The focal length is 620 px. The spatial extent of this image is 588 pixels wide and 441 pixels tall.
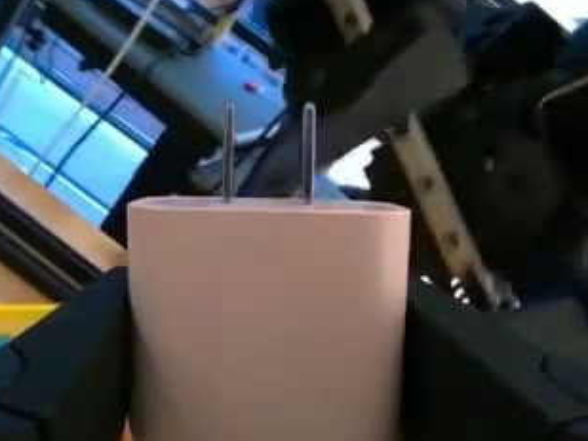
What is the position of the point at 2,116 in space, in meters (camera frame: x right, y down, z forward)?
(-1.202, -0.427, 2.383)

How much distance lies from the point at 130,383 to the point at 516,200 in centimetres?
15.9

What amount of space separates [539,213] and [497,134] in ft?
0.096

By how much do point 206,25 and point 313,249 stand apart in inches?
50.90

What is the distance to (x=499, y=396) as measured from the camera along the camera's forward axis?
0.076m

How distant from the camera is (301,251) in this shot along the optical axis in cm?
8.8

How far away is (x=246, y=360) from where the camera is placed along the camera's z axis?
9.0cm

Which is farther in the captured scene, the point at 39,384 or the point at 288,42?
the point at 288,42

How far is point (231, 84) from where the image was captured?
114.9cm

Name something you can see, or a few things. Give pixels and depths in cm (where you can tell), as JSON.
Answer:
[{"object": "pale pink plug adapter", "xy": [269, 339], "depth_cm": 8.9}, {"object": "prongs", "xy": [309, 154]}]

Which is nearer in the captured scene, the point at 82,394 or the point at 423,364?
the point at 82,394

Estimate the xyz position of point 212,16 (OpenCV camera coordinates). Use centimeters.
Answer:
(-17.9, -44.7, 131.5)

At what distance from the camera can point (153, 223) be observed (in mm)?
88

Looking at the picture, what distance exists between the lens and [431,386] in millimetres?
92

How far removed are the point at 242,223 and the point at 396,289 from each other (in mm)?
24

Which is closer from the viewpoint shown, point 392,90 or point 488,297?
point 392,90

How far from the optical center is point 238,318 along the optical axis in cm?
8.9

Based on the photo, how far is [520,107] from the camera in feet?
0.705
